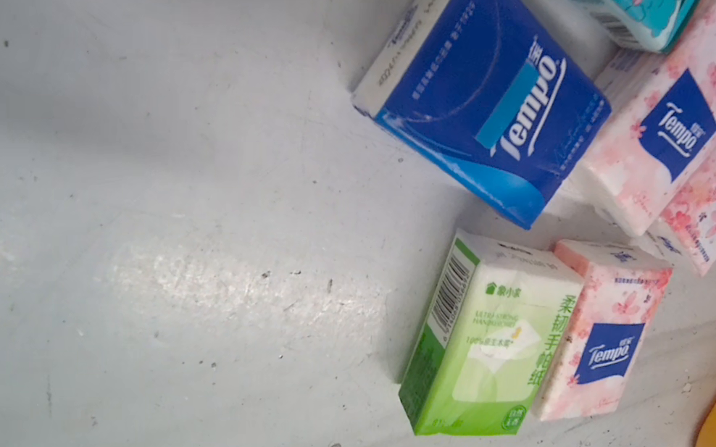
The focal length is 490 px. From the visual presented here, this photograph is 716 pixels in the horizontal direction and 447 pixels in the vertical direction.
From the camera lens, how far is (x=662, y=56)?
0.16m

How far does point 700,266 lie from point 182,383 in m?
0.22

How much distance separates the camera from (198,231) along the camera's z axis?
0.525 ft

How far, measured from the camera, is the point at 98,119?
5.45 inches

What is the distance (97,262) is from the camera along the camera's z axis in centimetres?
15.4

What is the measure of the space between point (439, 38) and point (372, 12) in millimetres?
29

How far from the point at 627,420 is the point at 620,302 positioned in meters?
0.13

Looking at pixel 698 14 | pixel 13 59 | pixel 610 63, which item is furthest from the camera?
pixel 610 63

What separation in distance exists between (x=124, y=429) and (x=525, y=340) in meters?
0.15

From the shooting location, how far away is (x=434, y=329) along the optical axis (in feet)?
0.63

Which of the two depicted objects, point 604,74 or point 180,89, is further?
point 604,74

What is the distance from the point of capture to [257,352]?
185mm

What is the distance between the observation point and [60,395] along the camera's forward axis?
167 mm

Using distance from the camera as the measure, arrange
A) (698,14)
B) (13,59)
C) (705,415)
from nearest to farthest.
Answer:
(13,59)
(698,14)
(705,415)

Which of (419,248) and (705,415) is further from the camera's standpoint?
(705,415)

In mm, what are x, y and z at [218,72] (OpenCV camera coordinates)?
(-40, -41, 143)

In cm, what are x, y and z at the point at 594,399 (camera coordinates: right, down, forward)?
(10.8, 7.5, 21.7)

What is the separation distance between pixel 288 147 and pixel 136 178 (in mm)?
45

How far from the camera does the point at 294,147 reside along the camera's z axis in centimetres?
15.9

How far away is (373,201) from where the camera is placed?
176 millimetres

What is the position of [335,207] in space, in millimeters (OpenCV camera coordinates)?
(-7, -5, 172)

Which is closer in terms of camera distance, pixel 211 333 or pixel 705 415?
pixel 211 333

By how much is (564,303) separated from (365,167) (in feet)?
0.30
